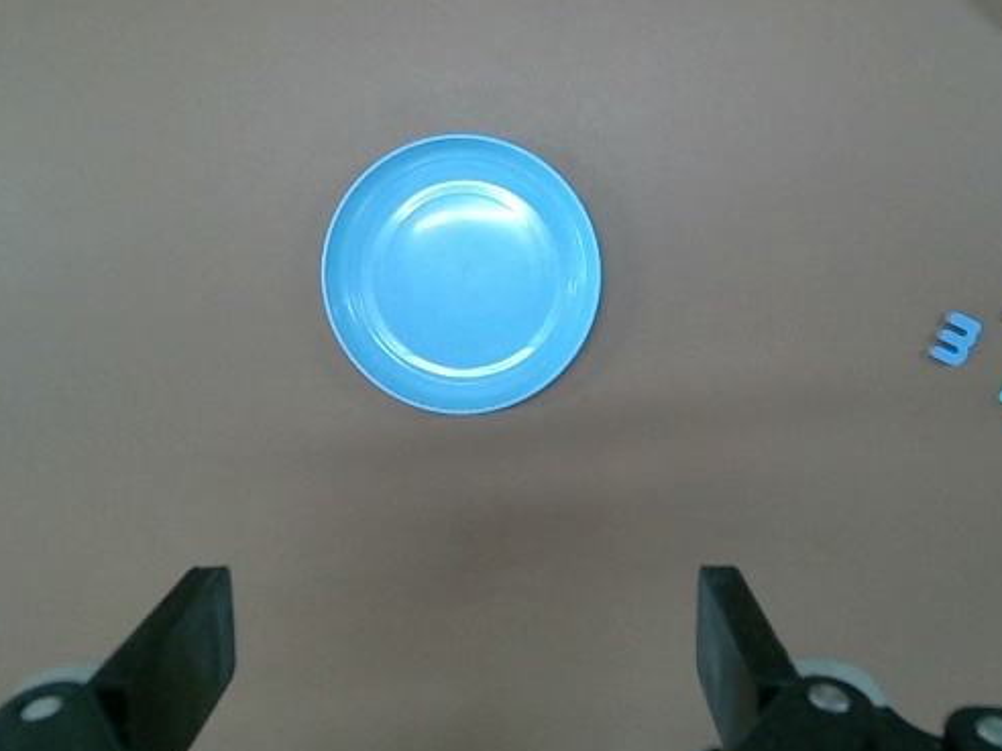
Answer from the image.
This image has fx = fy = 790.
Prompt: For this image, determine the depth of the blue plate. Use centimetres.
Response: 57.5 centimeters

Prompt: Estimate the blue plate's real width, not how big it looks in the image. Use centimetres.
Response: 19.9 centimeters

